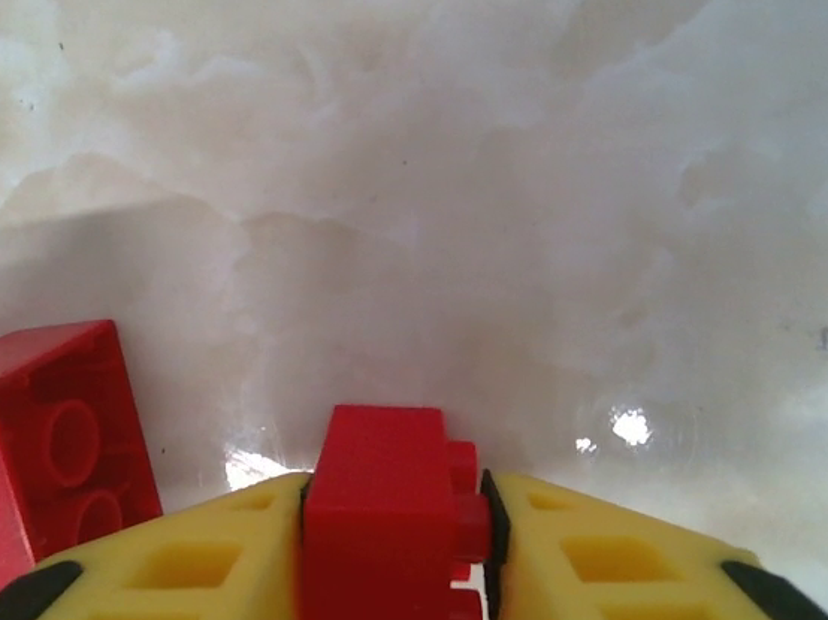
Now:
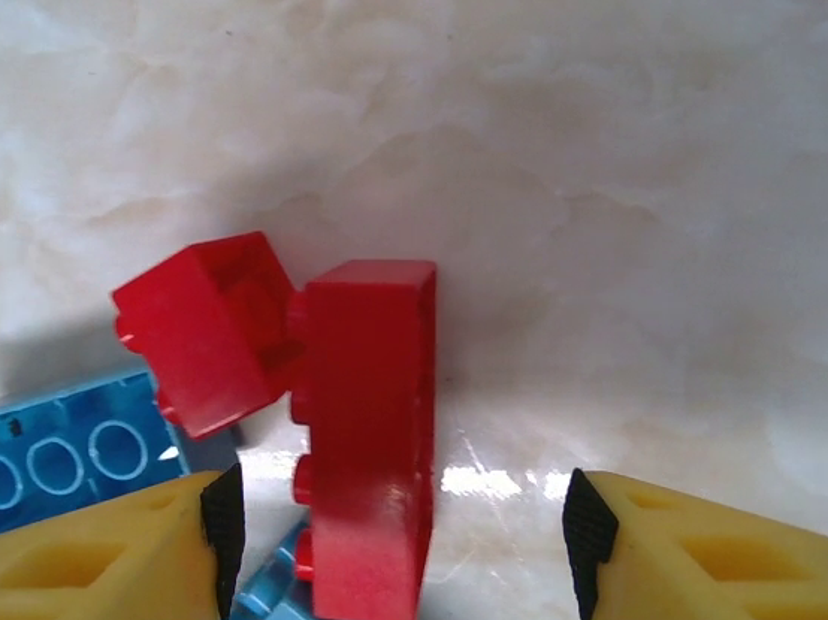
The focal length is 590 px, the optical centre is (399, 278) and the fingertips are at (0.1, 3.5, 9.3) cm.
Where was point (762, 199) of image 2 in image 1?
[464, 191]
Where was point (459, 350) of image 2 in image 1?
[166, 414]
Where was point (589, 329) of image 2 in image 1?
[306, 369]
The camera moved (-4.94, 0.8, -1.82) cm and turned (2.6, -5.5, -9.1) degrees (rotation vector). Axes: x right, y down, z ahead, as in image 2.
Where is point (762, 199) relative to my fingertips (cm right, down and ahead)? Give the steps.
Same point in image 1: (464, 191)
Lens distortion: small
Corrected for the turn = (464, 191) rotated by (-2.6, 5.5, 9.1) degrees = (532, 233)
Disparity in x = 532 - 762 = -230 px
Pixels from centre = 532 - 399 = 133 px
Depth = (focal length * move right - pixels from centre * move ahead) / disparity = (590 * (-4.94) - 133 * (-1.82)) / (-230) = (-2914.6 - (-242.06)) / (-230) = -2672.54 / (-230) = 11.6 cm
Right of the camera = (x - centre x) * depth / focal length = (762 - 399) * 11.6 / 590 = 7.1 cm
Down from the camera = (y - centre y) * depth / focal length = (199 - 278) * 11.6 / 590 = -1.6 cm
From the fingertips = (right, down, depth) - fingertips = (7.1, -1.6, 11.6) - (0.1, 3.5, 9.3) = (7.0, -5.1, 2.3) cm
Between the fingers? no
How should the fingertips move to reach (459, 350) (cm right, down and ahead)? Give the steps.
Same point in image 1: (166, 414)
Lens distortion: small
Corrected for the turn = (166, 414) rotated by (-2.6, 5.5, 9.1) degrees = (207, 404)
Disparity in x = 207 - 459 = -252 px
Pixels from centre = 207 - 399 = -192 px
Depth = (focal length * move right - pixels from centre * move ahead) / disparity = (590 * (-4.94) - (-192) * (-1.82)) / (-252) = (-2914.6 - 349.44) / (-252) = -3264.04 / (-252) = 13.0 cm
Right of the camera = (x - centre x) * depth / focal length = (459 - 399) * 13.0 / 590 = 1.3 cm
Down from the camera = (y - centre y) * depth / focal length = (350 - 278) * 13.0 / 590 = 1.6 cm
From the fingertips = (right, down, depth) - fingertips = (1.3, 1.6, 13.0) - (0.1, 3.5, 9.3) = (1.2, -1.9, 3.7) cm
Between the fingers? no
